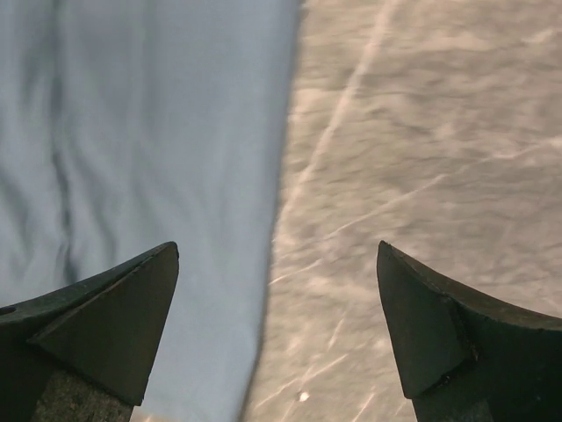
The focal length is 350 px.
> whether the spot at (116, 181) is farther from the viewer than the spot at (488, 374)
Answer in JSON.
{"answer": true}
> whether the spot at (476, 82) is farther from the viewer than the spot at (419, 385)
Answer in JSON.
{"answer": true}
> Tell me the distance from the viewpoint to the spot at (349, 95). Give it in metres. Round it. Answer in JSON.
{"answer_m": 0.23}
> What's the range from the camera to the spot at (440, 67)? Give it in metres. Round it. Answer in JSON.
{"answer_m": 0.22}
> What distance separates the spot at (346, 116) from the camera? Give it in metres. Round it. Answer in JSON.
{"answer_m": 0.24}
> Give the 3D distance separating the spot at (116, 181) and the spot at (476, 82). Give it in metres. Round it. Answer in JSON.
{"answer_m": 0.27}
